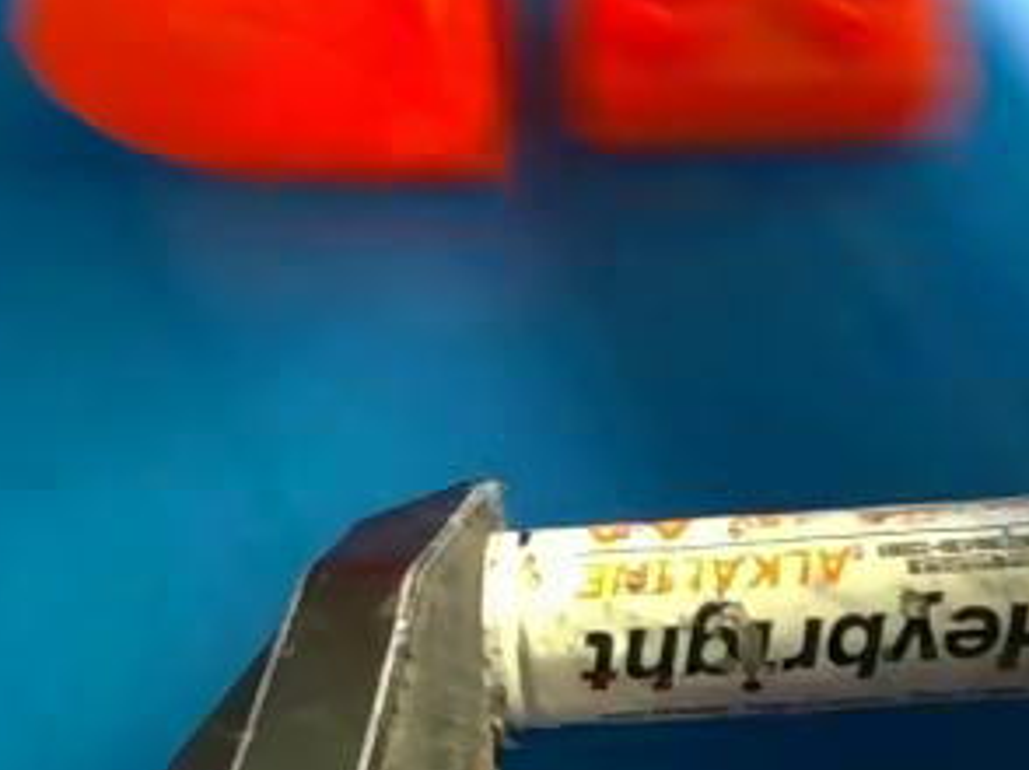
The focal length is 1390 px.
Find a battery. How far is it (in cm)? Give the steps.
Location: (1002, 593)
Edge pixels: (829, 513), (841, 705)
Size in the image = √((841 − 829)² + (705 − 513)²) = 192 px
Actual size ≈ 1.3 cm
Depth = focal length × actual size ÷ size in the image = 1390 × 1.3 ÷ 192 = 9.4 cm
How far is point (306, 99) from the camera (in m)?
0.116
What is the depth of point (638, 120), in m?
0.121
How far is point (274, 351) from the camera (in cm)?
12.0
